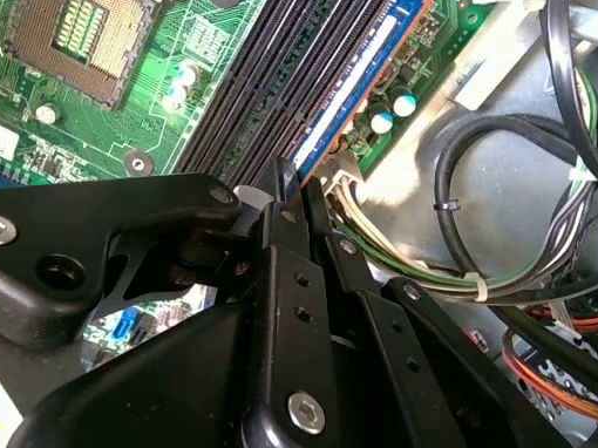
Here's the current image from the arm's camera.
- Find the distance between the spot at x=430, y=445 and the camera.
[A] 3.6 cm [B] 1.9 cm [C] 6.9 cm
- C
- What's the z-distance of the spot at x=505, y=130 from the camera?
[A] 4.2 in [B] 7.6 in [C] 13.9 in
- B
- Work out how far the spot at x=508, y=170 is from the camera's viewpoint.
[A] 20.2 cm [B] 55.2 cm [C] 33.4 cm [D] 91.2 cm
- A
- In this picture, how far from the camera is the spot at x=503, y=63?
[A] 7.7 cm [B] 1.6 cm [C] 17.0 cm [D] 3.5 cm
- C
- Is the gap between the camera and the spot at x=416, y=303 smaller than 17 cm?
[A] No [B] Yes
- B
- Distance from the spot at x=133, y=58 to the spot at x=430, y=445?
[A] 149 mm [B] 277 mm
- A
